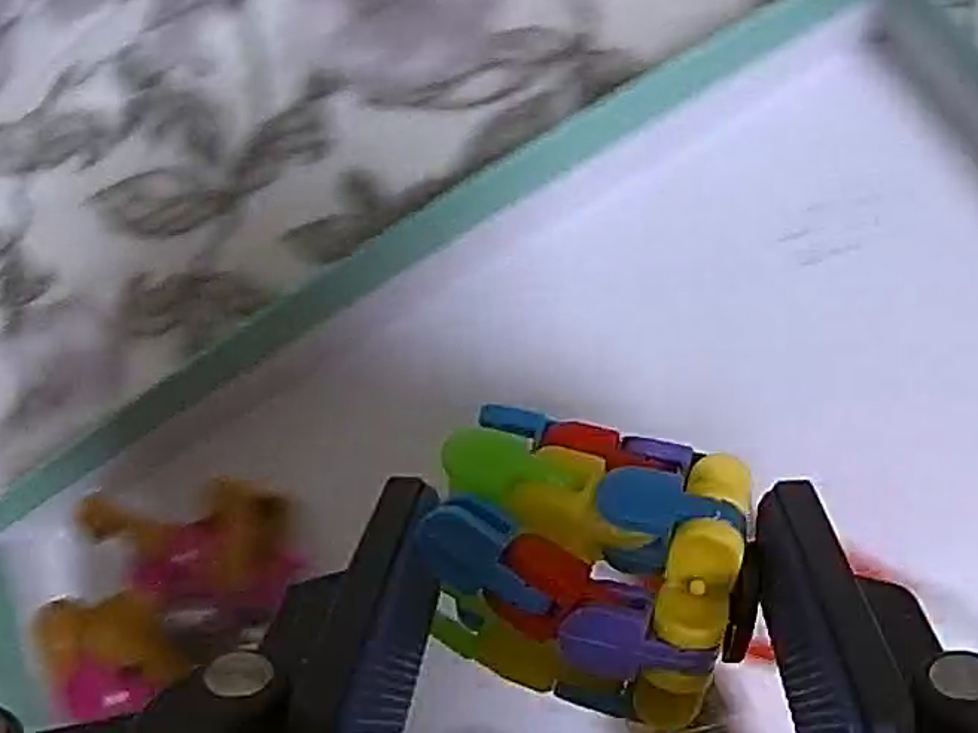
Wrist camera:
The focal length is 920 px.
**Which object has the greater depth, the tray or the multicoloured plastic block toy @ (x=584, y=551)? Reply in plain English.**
Of the pair the tray and the multicoloured plastic block toy @ (x=584, y=551), the one farther out is the tray.

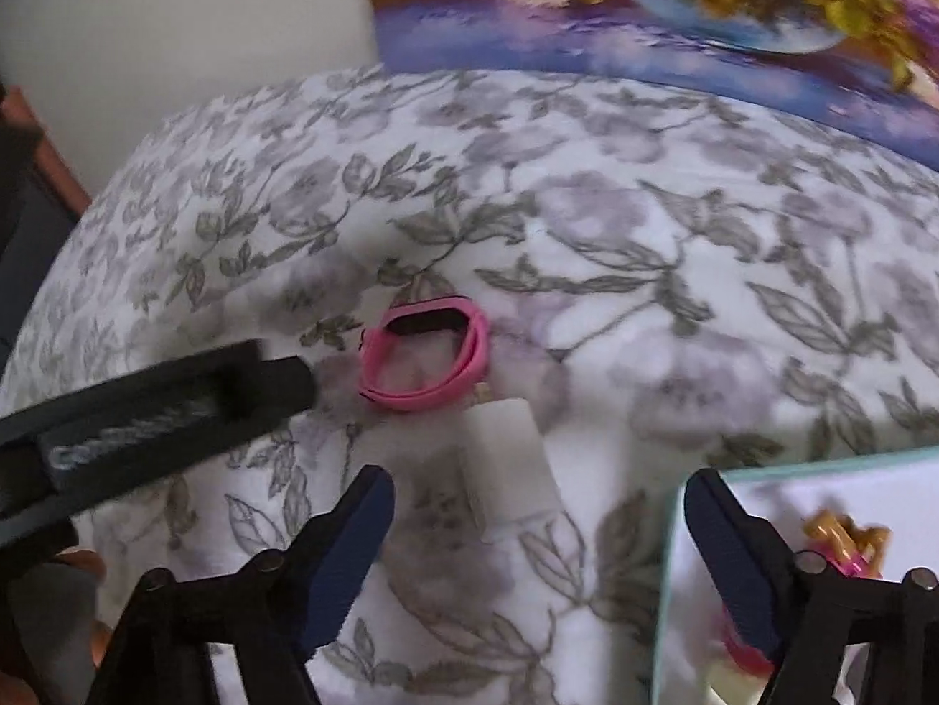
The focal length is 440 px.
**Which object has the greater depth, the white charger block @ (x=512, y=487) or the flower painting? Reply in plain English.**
Of the pair the white charger block @ (x=512, y=487) and the flower painting, the one farther out is the flower painting.

